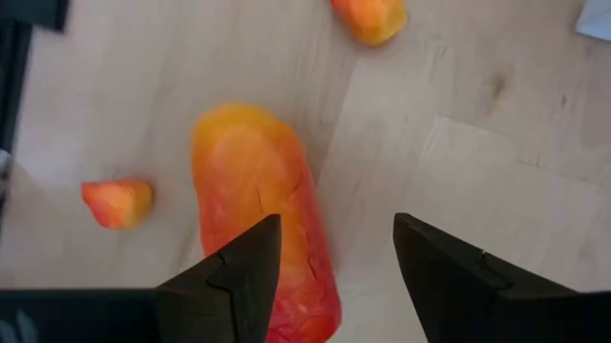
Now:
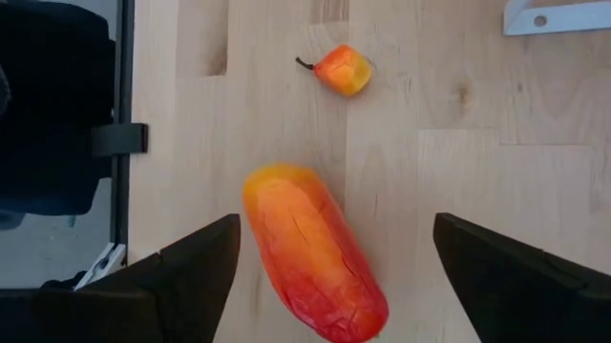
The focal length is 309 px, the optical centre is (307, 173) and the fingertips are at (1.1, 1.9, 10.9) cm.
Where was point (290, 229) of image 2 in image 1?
[249, 202]
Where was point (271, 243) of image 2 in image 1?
[218, 212]
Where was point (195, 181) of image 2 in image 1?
[128, 95]
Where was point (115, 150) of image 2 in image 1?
[17, 13]
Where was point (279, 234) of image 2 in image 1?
[232, 205]
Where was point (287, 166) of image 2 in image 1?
[263, 114]
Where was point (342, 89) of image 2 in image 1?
[362, 30]
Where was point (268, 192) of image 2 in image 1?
[230, 145]
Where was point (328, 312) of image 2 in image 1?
[273, 314]
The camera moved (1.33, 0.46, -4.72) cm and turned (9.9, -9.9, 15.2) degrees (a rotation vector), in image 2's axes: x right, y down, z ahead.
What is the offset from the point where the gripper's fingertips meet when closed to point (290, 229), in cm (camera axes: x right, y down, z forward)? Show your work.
In image 1: (249, 202)
Lens distortion: small
Corrected for the turn = (249, 202) rotated by (-9.9, 9.9, -15.2) degrees = (318, 264)
Shift in y = 264 - 229 = 35 px
Pixels from centre = 264 - 173 = 91 px
Depth = (focal length * move down - pixels from centre * move ahead) / shift = (309 * 0.46 - 91 * (-4.72)) / 35 = (142.14 - (-429.52)) / 35 = 571.66 / 35 = 16.3 cm
Right of the camera = (x - centre x) * depth / focal length = (290 - 307) * 16.3 / 309 = -0.9 cm
Down from the camera = (y - centre y) * depth / focal length = (229 - 173) * 16.3 / 309 = 3.0 cm
From the fingertips = (right, down, depth) - fingertips = (-0.9, 3.0, 16.3) - (1.1, 1.9, 10.9) = (-2.0, 1.1, 5.4) cm
Would the fingertips close on that exact spot? no
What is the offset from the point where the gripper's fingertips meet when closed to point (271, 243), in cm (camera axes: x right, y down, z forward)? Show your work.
In image 1: (218, 212)
Lens distortion: small
Corrected for the turn = (218, 212) rotated by (-9.9, 9.9, -15.2) degrees = (291, 281)
Shift in y = 281 - 243 = 38 px
Pixels from centre = 281 - 173 = 108 px
Depth = (focal length * move down - pixels from centre * move ahead) / shift = (309 * 0.46 - 108 * (-4.72)) / 38 = (142.14 - (-509.76)) / 38 = 651.9 / 38 = 17.2 cm
Right of the camera = (x - centre x) * depth / focal length = (271 - 307) * 17.2 / 309 = -2.0 cm
Down from the camera = (y - centre y) * depth / focal length = (243 - 173) * 17.2 / 309 = 3.9 cm
From the fingertips = (right, down, depth) - fingertips = (-2.0, 3.9, 17.2) - (1.1, 1.9, 10.9) = (-3.1, 2.0, 6.3) cm
Would the fingertips close on that exact spot? no
